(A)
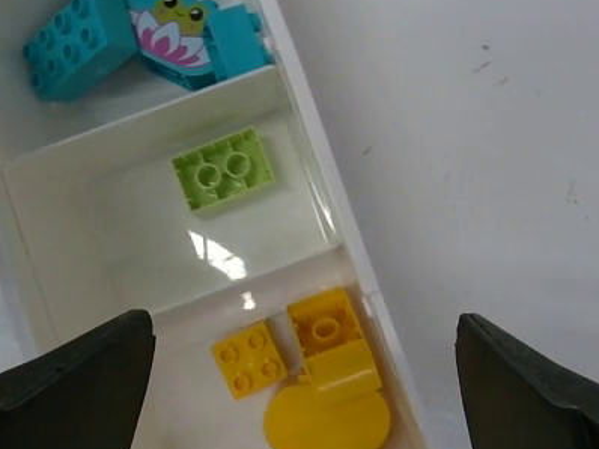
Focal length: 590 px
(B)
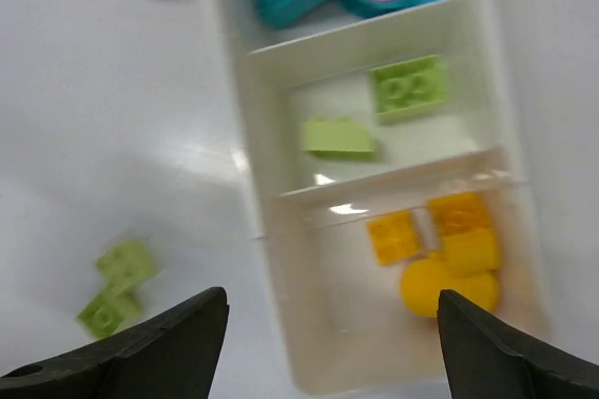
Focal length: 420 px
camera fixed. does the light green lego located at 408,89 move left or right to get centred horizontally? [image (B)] left
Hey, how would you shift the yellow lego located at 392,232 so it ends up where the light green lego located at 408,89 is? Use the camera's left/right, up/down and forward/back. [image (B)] right 10 mm, up 95 mm and back 9 mm
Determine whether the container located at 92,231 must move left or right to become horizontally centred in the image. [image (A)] right
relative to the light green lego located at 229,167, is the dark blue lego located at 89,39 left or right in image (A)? left
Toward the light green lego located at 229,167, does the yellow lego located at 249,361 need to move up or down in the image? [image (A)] up
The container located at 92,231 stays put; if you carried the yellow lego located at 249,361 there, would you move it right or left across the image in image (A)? left
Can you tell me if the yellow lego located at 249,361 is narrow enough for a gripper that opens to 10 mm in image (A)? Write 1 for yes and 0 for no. 0
